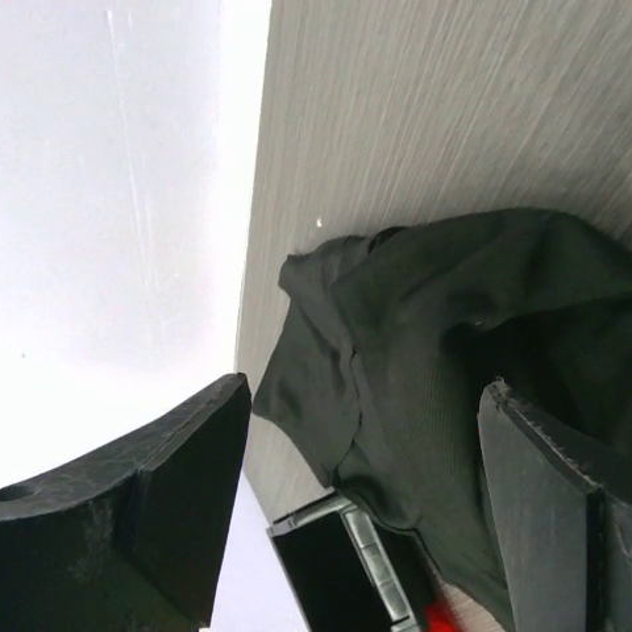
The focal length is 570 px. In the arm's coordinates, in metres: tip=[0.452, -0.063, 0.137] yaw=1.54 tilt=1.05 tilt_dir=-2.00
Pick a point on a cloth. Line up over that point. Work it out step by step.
Cloth: pixel (454, 303)
Going straight down, the gripper lands at: (604, 300)
Gap right in the picture ≈ -0.026 m
Gap up in the picture ≈ -0.001 m
Picture right, in the arm's axes = (cos(yaw), sin(yaw)) = (cos(1.54), sin(1.54)) = (0.031, 1.000)
Picture up, in the arm's axes = (-sin(yaw), cos(yaw)) = (-1.000, 0.031)
Move = gap right × picture right + gap up × picture up = -0.026 × (0.031, 1.000) + (-0.001) × (-1.000, 0.031) = (0.000, -0.026) m
Goal = tip + move = (0.452, -0.063) + (0.000, -0.026) = (0.452, -0.089) m
Length of the move = √(0.000² + (-0.026)²) = 0.026 m
Lined up before the move (within 0.02 m)? 0.026 ≥ 0.02, so no
